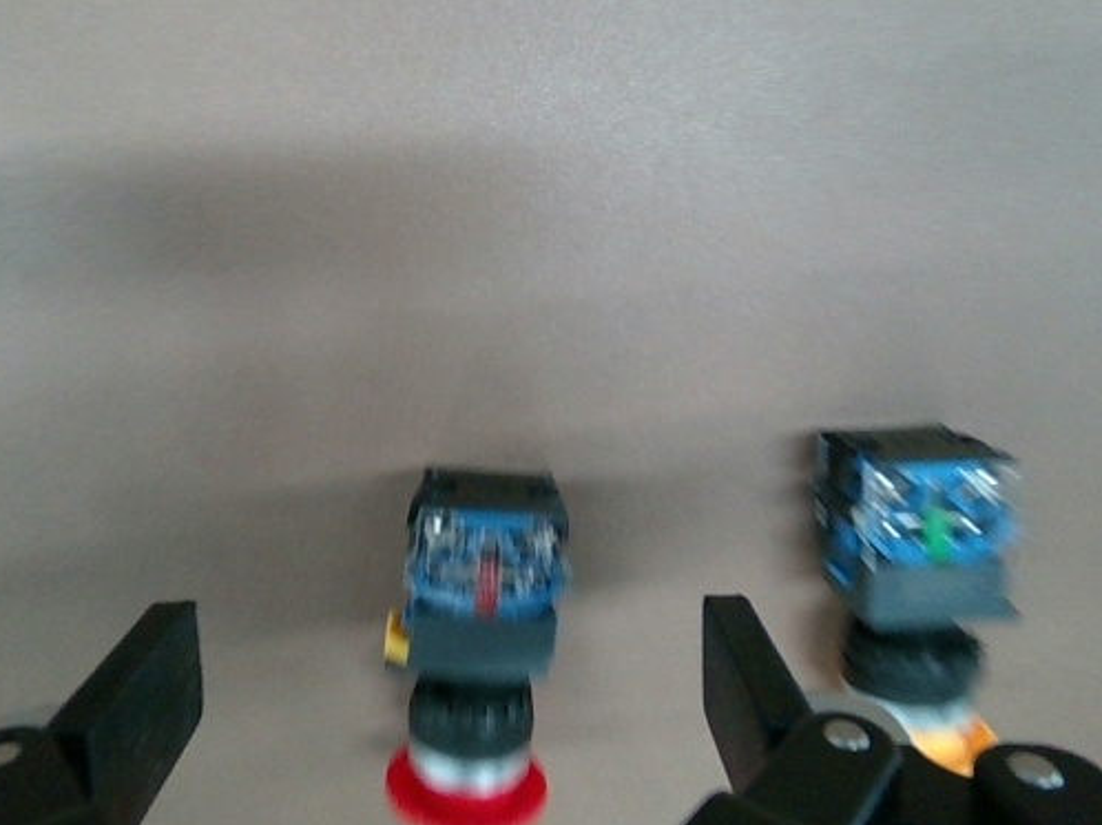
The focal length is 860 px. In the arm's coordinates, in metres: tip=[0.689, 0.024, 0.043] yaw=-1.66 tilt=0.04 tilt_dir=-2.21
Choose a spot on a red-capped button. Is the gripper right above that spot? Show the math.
Red-capped button: at (481, 620)
Where the gripper would land: (452, 569)
Offset right in the picture: about 0.006 m
Offset up in the picture: about -0.012 m
Picture right, in the arm's axes = (cos(yaw), sin(yaw)) = (cos(-1.66), sin(-1.66)) = (-0.089, -0.996)
Picture up, in the arm's axes = (-sin(yaw), cos(yaw)) = (0.996, -0.089)
Move = offset right * picture right + offset up * picture up = 0.006 * (-0.089, -0.996) + (-0.012) * (0.996, -0.089) = (-0.012, -0.005) m
New position = tip + move = (0.689, 0.024) + (-0.012, -0.005) = (0.677, 0.019) m
Distance to move = sqrt((-0.012)^2 + (-0.005)^2) = 0.013 m
Lined up (within 0.02 m)? 0.013 < 0.02, so yes
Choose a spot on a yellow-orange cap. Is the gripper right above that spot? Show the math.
Yellow-orange cap: at (948, 744)
Where the gripper would land: (452, 569)
Offset right in the picture: about 0.113 m
Offset up in the picture: about -0.047 m
Picture right, in the arm's axes = (cos(yaw), sin(yaw)) = (cos(-1.66), sin(-1.66)) = (-0.089, -0.996)
Picture up, in the arm's axes = (-sin(yaw), cos(yaw)) = (0.996, -0.089)
Move = offset right * picture right + offset up * picture up = 0.113 * (-0.089, -0.996) + (-0.047) * (0.996, -0.089) = (-0.057, -0.108) m
New position = tip + move = (0.689, 0.024) + (-0.057, -0.108) = (0.632, -0.084) m
Distance to move = sqrt((-0.057)^2 + (-0.108)^2) = 0.122 m
Lined up (within 0.02 m)? 0.122 >= 0.02, so no
